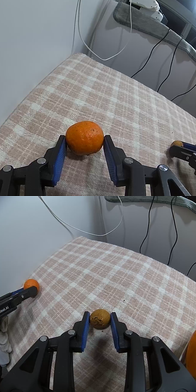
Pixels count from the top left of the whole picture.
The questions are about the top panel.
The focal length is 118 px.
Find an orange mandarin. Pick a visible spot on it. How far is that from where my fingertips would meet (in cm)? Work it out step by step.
Where the fingertips would meet: at (84, 138), depth ≈ 13.1 cm
Orange mandarin: at (84, 137), depth ≈ 10.1 cm
Ahead = object depth - fingertip depth = 10.1 - 13.1 = -3.0 cm
Right of the fingertips ≈ 0.0 cm
Down from the fingertips ≈ -0.9 cm
Distance = sqrt(ahead^2 + right^2 + down^2) = sqrt((-3.0)^2 + 0.0^2 + (-0.9)^2) = 3.1 cm
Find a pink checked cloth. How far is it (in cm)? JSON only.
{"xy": [106, 95], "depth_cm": 20.6}
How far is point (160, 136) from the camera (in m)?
0.178
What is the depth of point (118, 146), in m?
0.144
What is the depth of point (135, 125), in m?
0.178
